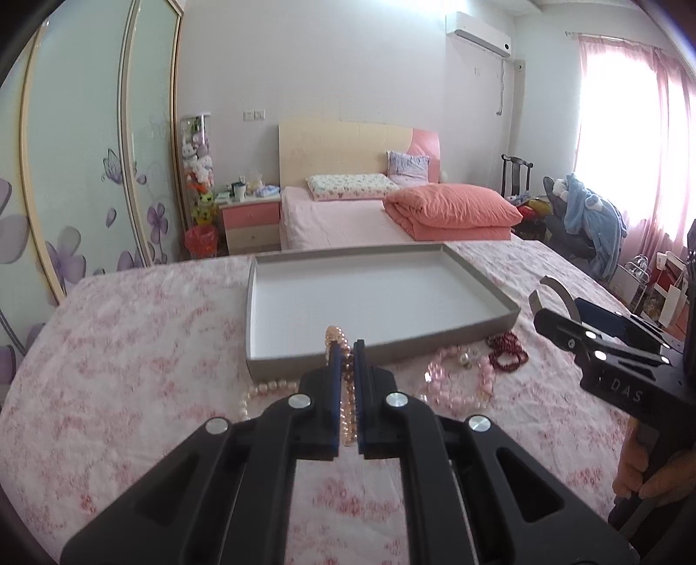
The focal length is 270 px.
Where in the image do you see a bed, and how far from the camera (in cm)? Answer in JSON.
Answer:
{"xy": [341, 221], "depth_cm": 146.7}

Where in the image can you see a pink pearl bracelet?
(349, 395)

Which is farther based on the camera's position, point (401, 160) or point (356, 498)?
point (401, 160)

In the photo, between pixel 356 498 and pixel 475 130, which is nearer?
pixel 356 498

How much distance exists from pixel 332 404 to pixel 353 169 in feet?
7.53

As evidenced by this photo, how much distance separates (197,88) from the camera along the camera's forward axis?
145.8cm

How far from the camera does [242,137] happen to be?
1813mm

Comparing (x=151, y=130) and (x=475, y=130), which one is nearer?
(x=151, y=130)

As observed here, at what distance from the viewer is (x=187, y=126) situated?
58.99 inches

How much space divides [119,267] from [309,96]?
1860 mm

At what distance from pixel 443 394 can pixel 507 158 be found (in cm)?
271.6

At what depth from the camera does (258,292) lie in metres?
0.35

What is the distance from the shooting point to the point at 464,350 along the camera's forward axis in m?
0.27

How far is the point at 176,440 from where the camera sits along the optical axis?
0.542 ft

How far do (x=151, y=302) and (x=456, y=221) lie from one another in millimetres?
1279

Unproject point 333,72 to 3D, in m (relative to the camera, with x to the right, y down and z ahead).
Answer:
(-0.114, -1.759, 1.710)

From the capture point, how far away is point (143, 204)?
1210 millimetres

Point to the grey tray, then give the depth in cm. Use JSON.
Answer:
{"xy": [392, 346], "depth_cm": 24.7}

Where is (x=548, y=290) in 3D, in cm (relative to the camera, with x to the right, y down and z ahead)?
(37.7, 1.3, 39.8)

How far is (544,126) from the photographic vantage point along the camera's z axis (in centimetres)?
189.1
